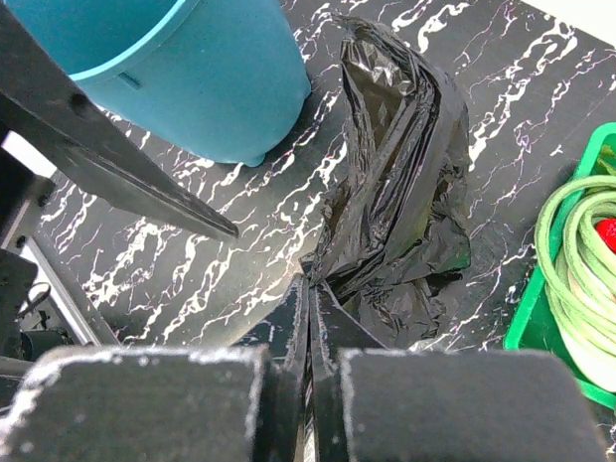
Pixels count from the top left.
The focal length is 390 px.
The image puts the spot at 543,26 at a depth of 18.1 inches.
The actual distance between the spot at 592,389 and the spot at 543,26 is close to 16.0 inches.
The range from the camera to the spot at 251,262 is 20.7 inches.
In this photo, of the spot at 232,76 and the spot at 425,110, the more distant one is the spot at 232,76.
